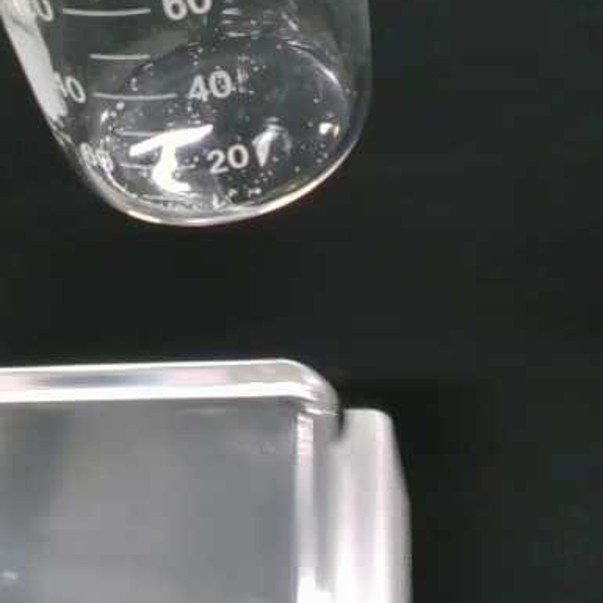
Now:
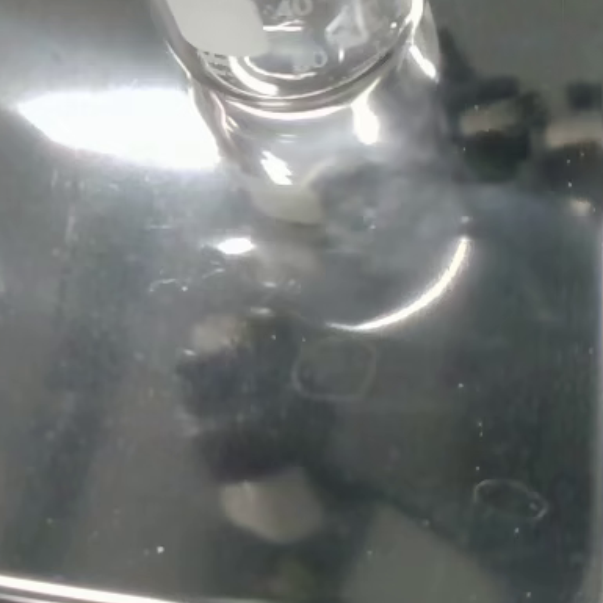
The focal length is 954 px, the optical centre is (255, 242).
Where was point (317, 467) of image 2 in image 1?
out of view
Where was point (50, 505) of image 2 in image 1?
out of view
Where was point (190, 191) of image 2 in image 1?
out of view
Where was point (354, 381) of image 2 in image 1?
out of view
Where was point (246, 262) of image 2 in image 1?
out of view
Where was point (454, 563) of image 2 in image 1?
out of view
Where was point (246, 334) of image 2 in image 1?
out of view
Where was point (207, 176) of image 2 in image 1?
out of view
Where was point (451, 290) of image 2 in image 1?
out of view
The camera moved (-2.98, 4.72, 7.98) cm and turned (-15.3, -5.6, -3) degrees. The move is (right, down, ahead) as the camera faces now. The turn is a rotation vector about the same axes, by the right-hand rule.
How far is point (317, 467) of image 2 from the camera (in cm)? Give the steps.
In image 1: out of view, so can't triangulate
Depth ≈ 13.7 cm
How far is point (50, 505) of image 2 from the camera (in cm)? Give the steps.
In image 1: out of view, so can't triangulate
Depth ≈ 14.4 cm
